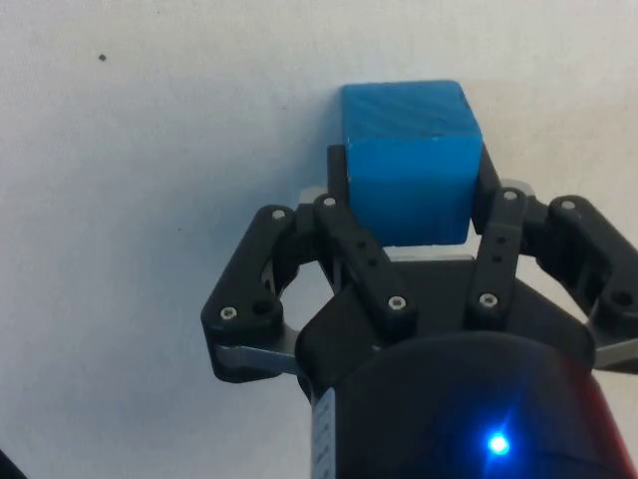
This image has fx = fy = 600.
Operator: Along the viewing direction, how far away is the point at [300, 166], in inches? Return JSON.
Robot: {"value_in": 11.0}
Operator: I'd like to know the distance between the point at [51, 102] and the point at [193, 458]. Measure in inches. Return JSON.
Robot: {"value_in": 10.3}
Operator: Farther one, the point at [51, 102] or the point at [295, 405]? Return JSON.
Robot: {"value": "point at [295, 405]"}
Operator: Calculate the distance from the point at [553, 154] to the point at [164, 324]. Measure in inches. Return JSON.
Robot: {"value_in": 8.7}
